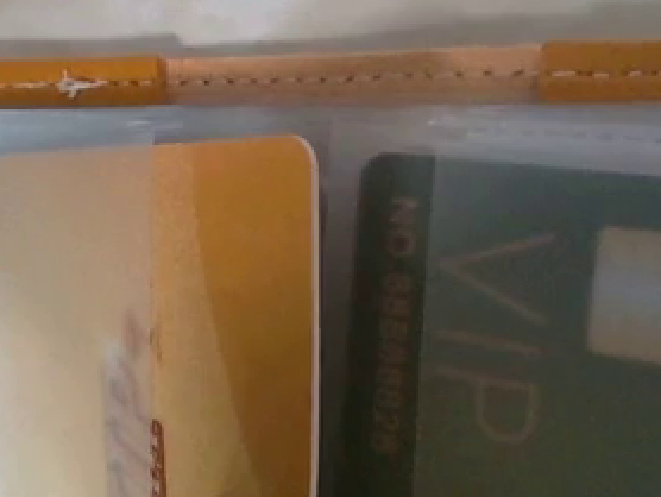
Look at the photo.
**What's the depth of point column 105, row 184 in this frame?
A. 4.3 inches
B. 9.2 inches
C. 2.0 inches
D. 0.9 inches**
A

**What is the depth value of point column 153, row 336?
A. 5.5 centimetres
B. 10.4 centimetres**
B

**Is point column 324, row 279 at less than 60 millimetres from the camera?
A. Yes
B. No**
B

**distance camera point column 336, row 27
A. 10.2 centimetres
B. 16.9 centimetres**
A

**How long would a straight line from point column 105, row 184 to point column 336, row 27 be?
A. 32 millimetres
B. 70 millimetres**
A

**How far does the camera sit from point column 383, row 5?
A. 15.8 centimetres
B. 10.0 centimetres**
B

